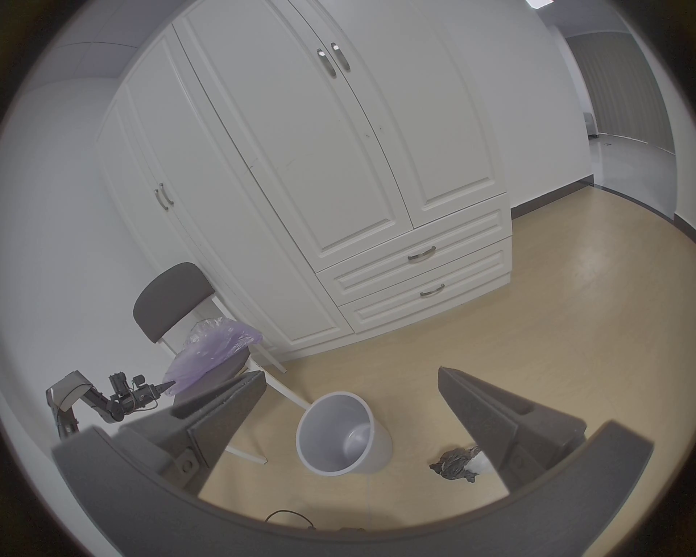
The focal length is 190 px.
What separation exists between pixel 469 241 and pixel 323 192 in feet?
1.837

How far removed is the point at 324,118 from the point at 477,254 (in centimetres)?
72.3

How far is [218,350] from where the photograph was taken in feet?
1.581

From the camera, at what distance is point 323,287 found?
29.69 inches

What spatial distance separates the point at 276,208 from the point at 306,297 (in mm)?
375

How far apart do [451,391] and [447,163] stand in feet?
2.158

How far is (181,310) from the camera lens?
63.5cm

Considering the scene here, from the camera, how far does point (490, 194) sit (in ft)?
1.758

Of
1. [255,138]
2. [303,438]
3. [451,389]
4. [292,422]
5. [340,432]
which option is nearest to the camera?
[451,389]

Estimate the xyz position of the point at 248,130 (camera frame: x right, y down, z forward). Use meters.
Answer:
(-0.311, -0.468, 0.451)

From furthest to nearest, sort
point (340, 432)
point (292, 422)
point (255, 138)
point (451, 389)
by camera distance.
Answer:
point (292, 422)
point (340, 432)
point (255, 138)
point (451, 389)

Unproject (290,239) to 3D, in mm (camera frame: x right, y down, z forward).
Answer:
(-202, -142, 649)

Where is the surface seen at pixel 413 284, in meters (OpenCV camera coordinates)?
(0.267, 0.019, 0.736)

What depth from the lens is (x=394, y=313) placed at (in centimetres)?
81.8

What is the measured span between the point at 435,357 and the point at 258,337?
2.178ft

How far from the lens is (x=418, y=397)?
0.578 m

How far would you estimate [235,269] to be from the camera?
717 mm

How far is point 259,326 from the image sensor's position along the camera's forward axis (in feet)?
2.906

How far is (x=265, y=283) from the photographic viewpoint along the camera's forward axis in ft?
2.463

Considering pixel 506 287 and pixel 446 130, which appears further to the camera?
pixel 506 287

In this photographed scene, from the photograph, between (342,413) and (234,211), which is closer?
(342,413)

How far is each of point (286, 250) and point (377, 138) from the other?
1.583 ft

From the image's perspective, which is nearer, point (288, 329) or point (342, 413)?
point (342, 413)
